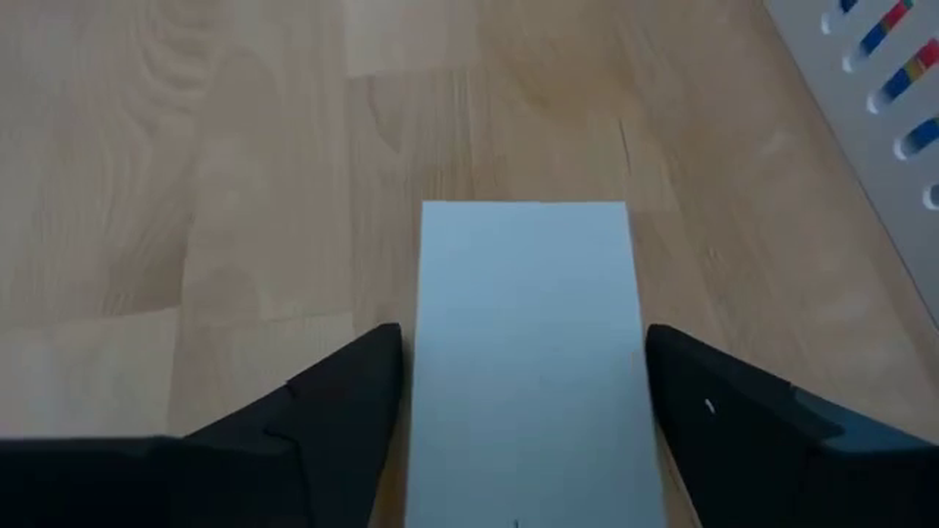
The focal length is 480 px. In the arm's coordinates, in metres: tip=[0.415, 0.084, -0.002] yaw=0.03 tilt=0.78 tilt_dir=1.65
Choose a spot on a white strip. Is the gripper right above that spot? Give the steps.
White strip: pixel (533, 459)
Spot straight below the gripper: (517, 346)
Error right in the picture ≈ 0.002 m
Error up in the picture ≈ -0.024 m
Picture right, in the arm's axes = (cos(yaw), sin(yaw)) = (cos(0.03), sin(0.03)) = (1.000, 0.030)
Picture up, in the arm's axes = (-sin(yaw), cos(yaw)) = (-0.030, 1.000)
Move = error right × picture right + error up × picture up = 0.002 × (1.000, 0.030) + (-0.024) × (-0.030, 1.000) = (0.003, -0.024) m
Target = tip + move = (0.415, 0.084) + (0.003, -0.024) = (0.418, 0.060) m
Length of the move = √(0.003² + (-0.024)²) = 0.024 m
Lined up (within 0.02 m)? 0.024 ≥ 0.02, so no
